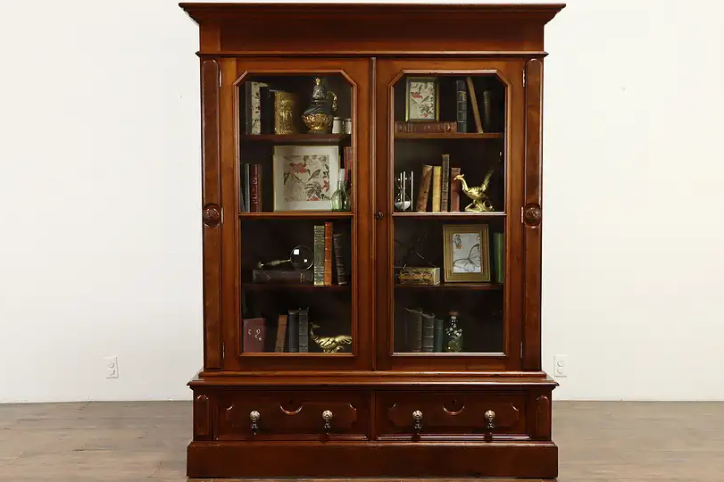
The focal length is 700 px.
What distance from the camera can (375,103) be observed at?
8.53 feet

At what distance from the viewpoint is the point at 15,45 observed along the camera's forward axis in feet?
11.7

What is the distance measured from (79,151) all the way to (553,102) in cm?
245

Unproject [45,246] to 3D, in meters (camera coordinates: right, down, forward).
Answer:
(-1.63, 0.03, 3.62)

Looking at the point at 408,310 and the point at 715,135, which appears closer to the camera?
the point at 408,310

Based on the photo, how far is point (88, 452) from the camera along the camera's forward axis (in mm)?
2919

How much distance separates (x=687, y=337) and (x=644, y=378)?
0.31m

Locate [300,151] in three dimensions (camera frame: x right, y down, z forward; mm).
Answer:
(-236, -343, 2676)

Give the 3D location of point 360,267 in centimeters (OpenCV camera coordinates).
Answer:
(-1, 10, 265)

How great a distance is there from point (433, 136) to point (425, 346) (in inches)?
31.6

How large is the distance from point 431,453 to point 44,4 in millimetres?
2896

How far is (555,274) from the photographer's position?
365 centimetres

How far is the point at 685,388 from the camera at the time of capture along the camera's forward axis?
3.68 metres

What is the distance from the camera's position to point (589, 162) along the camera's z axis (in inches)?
142

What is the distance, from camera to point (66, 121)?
11.8ft

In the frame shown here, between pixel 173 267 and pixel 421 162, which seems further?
pixel 173 267

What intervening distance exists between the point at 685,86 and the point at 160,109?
2698 millimetres

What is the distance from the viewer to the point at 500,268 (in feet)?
8.72

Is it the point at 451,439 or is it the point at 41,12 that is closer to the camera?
the point at 451,439

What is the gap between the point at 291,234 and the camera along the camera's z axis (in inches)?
106

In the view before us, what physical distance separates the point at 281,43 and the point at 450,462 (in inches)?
66.7
